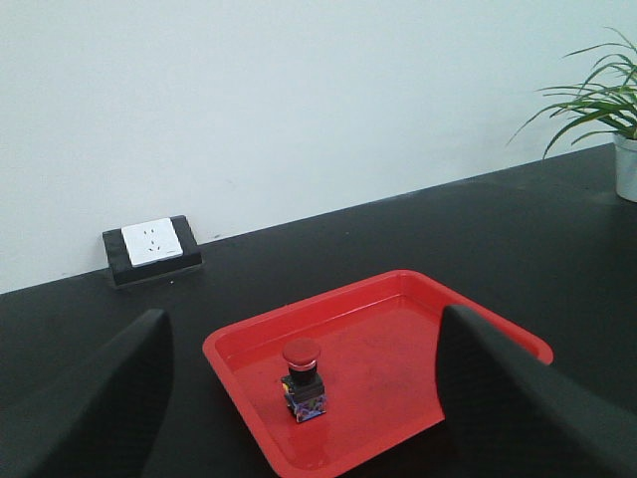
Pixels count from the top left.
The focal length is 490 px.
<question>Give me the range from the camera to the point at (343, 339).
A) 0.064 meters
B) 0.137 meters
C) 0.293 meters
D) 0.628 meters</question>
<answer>D</answer>
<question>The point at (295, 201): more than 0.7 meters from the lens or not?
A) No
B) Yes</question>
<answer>B</answer>
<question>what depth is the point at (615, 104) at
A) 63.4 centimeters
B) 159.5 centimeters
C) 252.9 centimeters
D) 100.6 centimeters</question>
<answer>D</answer>
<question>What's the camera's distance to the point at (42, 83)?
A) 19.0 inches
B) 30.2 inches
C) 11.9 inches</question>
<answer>B</answer>
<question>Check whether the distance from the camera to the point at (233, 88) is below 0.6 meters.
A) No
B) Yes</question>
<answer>A</answer>
